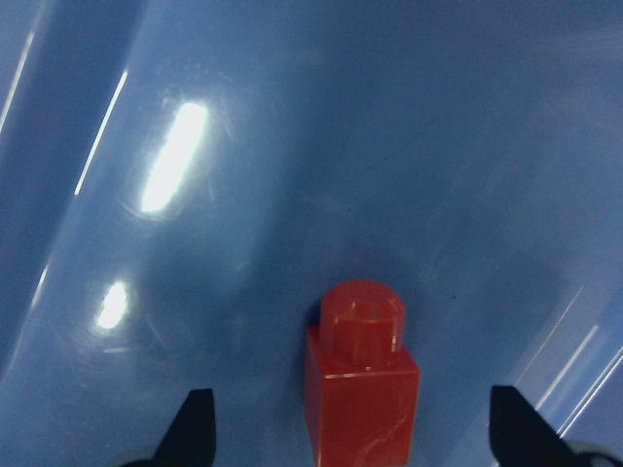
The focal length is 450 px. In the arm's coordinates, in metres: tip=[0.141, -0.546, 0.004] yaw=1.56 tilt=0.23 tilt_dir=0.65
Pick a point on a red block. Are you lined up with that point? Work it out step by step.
Red block: at (361, 388)
Spot straight below the gripper: (349, 397)
Error right in the picture ≈ 0.001 m
Error up in the picture ≈ 0.014 m
Picture right, in the arm's axes = (cos(yaw), sin(yaw)) = (cos(1.56), sin(1.56)) = (0.011, 1.000)
Picture up, in the arm's axes = (-sin(yaw), cos(yaw)) = (-1.000, 0.011)
Move = error right × picture right + error up × picture up = 0.001 × (0.011, 1.000) + 0.014 × (-1.000, 0.011) = (-0.014, 0.001) m
Goal = tip + move = (0.141, -0.546) + (-0.014, 0.001) = (0.127, -0.545) m
Length of the move = √((-0.014)² + 0.001²) = 0.014 m
Lined up (within 0.02 m)? 0.014 < 0.02, so yes
